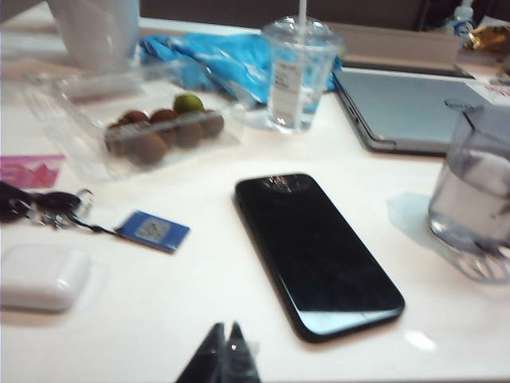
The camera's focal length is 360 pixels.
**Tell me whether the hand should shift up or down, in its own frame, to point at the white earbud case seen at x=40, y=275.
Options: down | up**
down

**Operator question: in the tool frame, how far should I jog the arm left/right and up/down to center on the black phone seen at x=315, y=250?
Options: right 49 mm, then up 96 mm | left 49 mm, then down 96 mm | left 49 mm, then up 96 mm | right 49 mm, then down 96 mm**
right 49 mm, then down 96 mm

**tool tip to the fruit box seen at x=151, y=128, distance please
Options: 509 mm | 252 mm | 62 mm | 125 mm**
252 mm

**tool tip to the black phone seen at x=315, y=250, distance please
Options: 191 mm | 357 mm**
191 mm

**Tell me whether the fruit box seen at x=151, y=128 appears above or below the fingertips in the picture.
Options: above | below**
above

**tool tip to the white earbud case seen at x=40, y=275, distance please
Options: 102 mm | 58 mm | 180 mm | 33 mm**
180 mm

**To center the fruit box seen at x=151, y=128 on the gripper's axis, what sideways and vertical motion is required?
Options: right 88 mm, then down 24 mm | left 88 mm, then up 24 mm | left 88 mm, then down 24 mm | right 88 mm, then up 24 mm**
left 88 mm, then down 24 mm

